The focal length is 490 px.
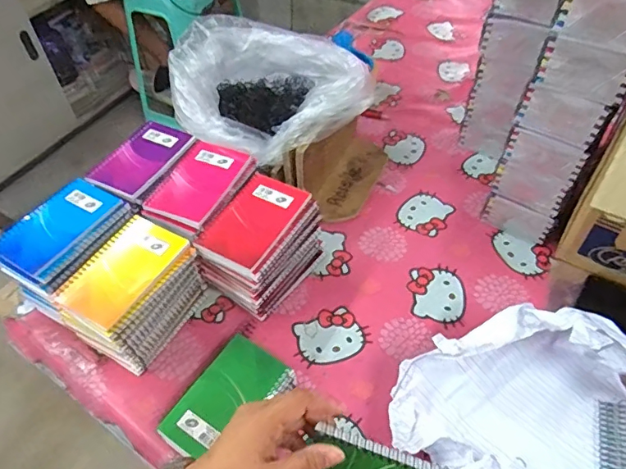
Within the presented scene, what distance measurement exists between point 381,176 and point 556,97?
0.951ft

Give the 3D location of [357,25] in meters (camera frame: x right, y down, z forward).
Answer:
(0.096, -0.451, 1.056)

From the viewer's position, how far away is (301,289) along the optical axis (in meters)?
0.652

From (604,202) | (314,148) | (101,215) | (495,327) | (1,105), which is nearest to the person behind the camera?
(604,202)

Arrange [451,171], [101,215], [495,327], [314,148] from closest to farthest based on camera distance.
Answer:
[495,327], [101,215], [314,148], [451,171]

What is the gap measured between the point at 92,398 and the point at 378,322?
1.156 ft

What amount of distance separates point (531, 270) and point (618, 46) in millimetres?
296

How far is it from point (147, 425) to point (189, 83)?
46.0 cm

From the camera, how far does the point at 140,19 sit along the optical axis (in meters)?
1.637

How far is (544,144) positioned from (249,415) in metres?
0.464

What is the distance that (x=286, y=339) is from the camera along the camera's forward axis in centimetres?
60.7

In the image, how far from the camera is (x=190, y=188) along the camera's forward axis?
24.44 inches

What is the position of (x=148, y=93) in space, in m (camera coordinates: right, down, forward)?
(-0.622, -0.537, 1.855)

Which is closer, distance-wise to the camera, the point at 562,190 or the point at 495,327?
the point at 495,327

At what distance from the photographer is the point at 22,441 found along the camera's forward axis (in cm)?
125.3

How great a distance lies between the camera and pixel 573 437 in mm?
521

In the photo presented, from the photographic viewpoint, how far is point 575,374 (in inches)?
21.77

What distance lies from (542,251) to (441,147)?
0.809ft

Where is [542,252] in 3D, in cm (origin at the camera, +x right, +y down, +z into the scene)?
(31.9, 2.4, 67.9)

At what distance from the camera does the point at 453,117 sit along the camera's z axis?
0.870 metres

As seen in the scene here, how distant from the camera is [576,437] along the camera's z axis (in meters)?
0.521

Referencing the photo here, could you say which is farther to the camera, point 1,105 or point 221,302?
point 1,105

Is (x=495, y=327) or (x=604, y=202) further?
(x=495, y=327)
